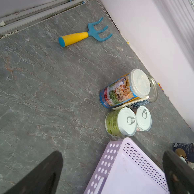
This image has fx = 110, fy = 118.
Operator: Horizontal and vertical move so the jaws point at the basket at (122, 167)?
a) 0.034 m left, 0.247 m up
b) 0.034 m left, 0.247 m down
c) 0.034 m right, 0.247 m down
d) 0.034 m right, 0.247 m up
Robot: c
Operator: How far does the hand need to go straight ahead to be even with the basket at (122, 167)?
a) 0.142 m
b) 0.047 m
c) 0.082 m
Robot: a
